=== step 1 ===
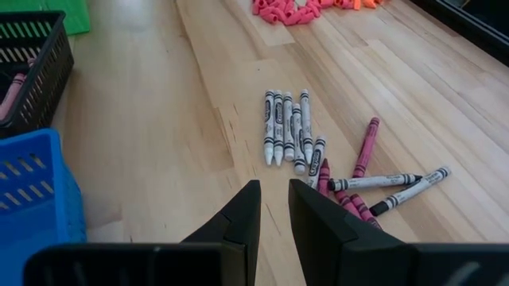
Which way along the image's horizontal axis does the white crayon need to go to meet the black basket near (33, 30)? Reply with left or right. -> left
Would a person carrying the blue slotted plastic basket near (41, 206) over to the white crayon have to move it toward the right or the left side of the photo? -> right
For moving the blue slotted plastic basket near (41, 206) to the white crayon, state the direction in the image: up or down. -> up
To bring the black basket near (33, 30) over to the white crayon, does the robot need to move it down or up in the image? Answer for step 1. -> down
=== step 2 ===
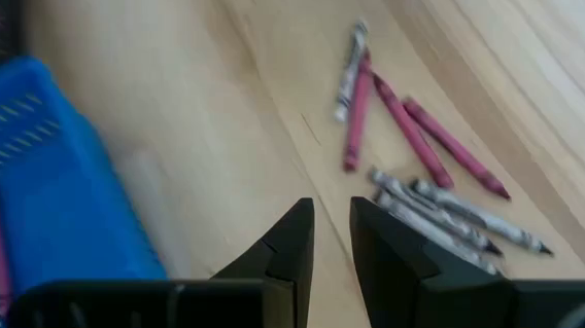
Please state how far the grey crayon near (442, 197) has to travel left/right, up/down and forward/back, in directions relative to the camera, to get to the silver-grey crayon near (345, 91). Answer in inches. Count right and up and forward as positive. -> -2.2, 2.7, 0.9
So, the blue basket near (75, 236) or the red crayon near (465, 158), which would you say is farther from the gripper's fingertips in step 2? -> blue basket
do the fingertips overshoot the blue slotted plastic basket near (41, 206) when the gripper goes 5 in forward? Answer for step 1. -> Yes
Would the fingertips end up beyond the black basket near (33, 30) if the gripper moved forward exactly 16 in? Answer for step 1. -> Yes
